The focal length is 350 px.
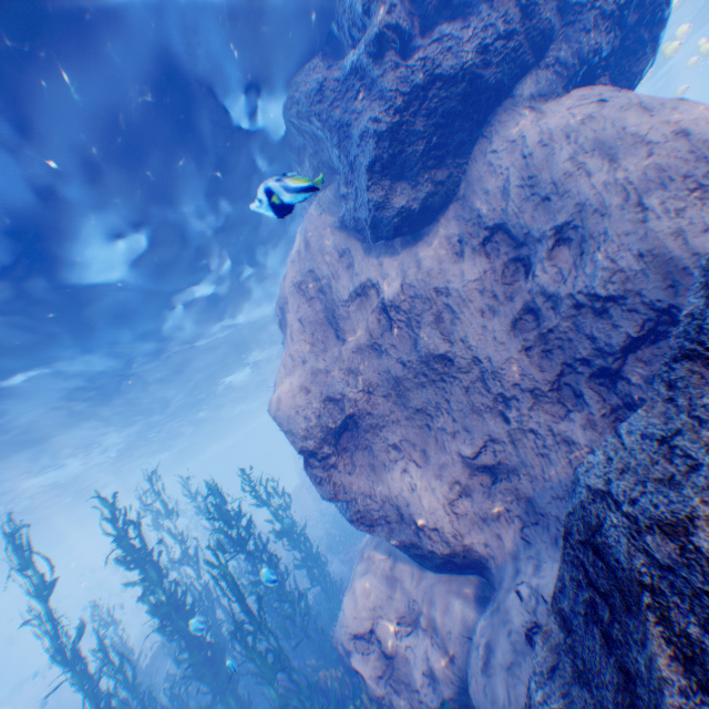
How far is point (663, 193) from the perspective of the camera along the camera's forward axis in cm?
432

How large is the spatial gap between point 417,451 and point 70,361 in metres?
11.9

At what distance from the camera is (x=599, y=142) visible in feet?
16.3

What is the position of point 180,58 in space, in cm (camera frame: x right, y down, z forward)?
(-305, -519, 620)

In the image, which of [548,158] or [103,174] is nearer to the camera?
[548,158]

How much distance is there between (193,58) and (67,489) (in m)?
28.8

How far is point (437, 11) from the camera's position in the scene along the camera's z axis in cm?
604

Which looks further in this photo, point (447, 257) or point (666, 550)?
point (447, 257)

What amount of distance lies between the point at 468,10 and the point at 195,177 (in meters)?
6.54

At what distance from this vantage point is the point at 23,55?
4949 mm

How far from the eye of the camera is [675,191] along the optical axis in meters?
4.27

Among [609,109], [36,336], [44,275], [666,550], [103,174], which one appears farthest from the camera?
[36,336]

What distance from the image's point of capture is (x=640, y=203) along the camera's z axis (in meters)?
4.39

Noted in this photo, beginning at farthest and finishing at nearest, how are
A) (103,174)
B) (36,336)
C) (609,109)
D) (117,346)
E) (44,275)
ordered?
(117,346), (36,336), (44,275), (103,174), (609,109)

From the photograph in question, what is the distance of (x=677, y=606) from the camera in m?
1.98

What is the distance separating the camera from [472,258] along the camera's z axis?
6.50 metres

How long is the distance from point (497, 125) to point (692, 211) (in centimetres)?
348

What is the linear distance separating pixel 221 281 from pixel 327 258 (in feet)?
22.2

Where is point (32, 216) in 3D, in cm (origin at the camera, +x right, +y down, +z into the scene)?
(-630, -270, 694)

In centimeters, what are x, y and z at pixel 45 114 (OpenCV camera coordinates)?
(-495, -385, 568)

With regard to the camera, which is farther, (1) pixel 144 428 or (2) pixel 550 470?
(1) pixel 144 428

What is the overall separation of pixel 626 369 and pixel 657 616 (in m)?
3.50

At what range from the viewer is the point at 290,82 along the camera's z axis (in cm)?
801
